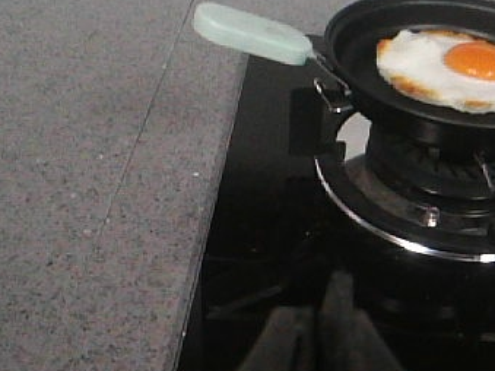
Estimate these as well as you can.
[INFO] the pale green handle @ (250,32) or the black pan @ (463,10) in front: the pale green handle
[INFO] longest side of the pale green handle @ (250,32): 7 centimeters
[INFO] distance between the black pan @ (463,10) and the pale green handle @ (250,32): 18 centimeters
